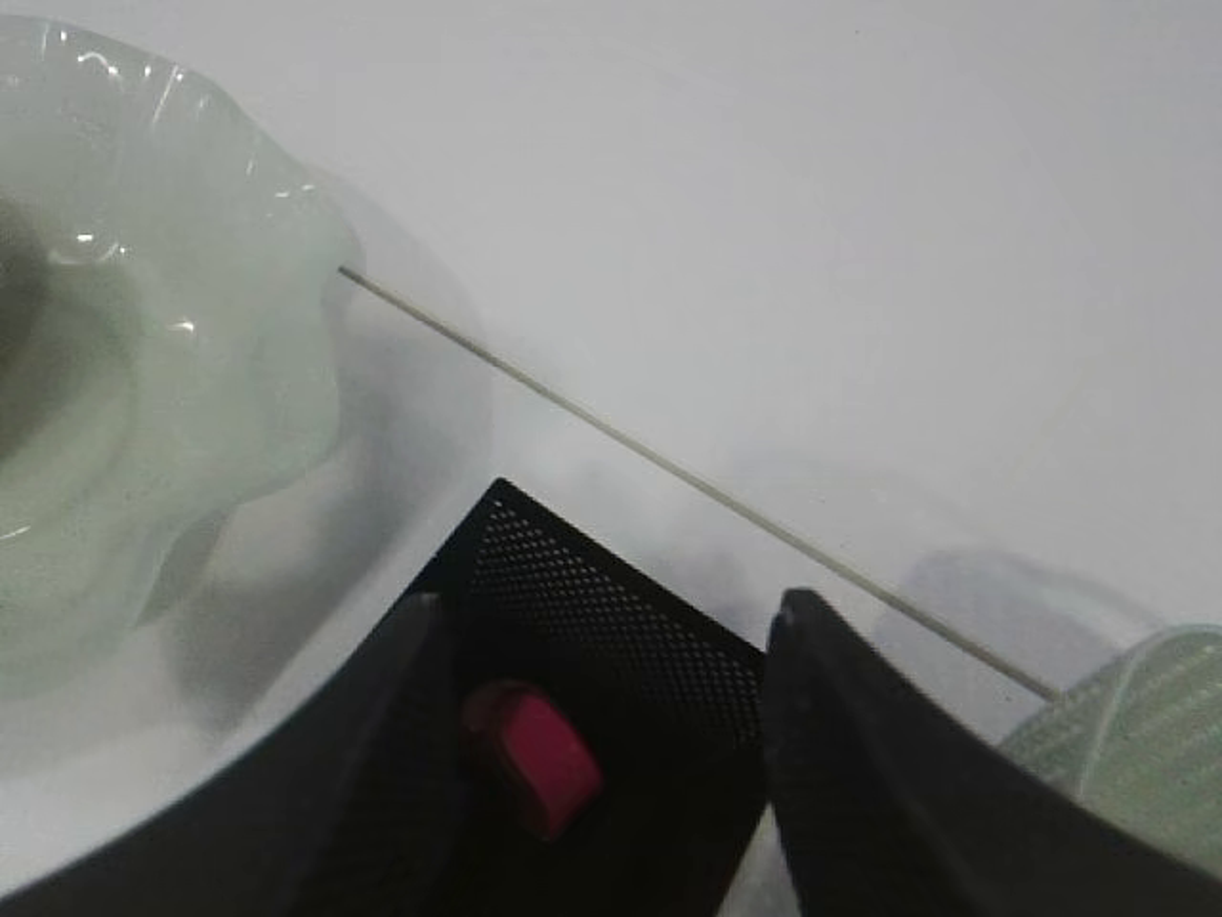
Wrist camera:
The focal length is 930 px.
In real life, the red pencil sharpener near <537, 759> is about 3.6 cm long.
The camera sees the pen holder near <650, 660> at a depth of 18.7 cm.
The camera is separated from the red pencil sharpener near <537, 759> by 21.6 cm.
